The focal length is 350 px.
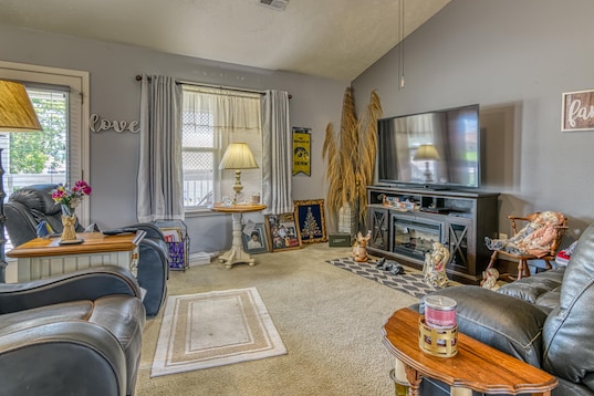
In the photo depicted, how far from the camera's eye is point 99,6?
10.4ft

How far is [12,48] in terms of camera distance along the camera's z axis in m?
3.34

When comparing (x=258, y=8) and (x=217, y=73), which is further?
(x=217, y=73)

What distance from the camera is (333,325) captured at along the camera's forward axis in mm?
2505

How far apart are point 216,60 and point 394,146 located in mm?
2460

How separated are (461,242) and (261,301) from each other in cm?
206

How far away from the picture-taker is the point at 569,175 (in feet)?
9.97

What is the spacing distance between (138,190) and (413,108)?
347 centimetres

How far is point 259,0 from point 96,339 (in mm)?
3344

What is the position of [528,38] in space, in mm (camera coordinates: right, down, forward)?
(2255, -1559, 3283)

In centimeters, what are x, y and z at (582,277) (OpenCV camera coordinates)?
(75, 21, 89)

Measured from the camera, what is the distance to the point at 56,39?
351 centimetres

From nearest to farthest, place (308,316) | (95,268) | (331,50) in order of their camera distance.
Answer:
(95,268) < (308,316) < (331,50)

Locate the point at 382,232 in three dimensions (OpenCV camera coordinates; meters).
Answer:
(1.08, 0.44, 4.37)

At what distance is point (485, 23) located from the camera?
3623 millimetres

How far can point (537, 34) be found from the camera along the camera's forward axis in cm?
321

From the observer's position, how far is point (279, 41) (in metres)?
4.08

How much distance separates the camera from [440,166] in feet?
12.5

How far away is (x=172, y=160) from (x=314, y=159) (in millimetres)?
2044

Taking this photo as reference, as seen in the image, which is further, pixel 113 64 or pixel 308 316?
pixel 113 64

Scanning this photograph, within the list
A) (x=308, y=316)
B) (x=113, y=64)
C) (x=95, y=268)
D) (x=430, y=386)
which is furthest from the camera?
(x=113, y=64)

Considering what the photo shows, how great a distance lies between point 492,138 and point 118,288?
3.65 m

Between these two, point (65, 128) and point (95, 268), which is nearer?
point (95, 268)
